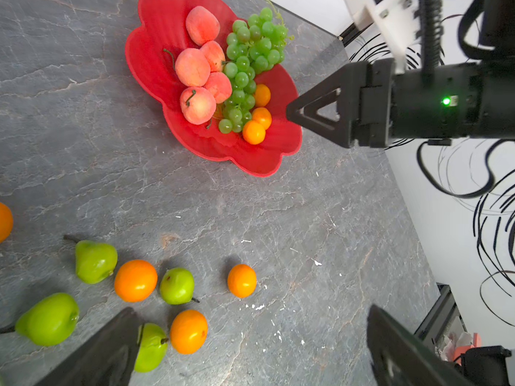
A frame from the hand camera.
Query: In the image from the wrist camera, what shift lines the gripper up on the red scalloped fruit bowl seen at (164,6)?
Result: 106mm left, 125mm up
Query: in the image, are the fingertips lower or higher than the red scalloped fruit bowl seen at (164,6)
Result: Lower
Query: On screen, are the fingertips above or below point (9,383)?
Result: Above
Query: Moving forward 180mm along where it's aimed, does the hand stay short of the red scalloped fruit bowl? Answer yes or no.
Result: Yes
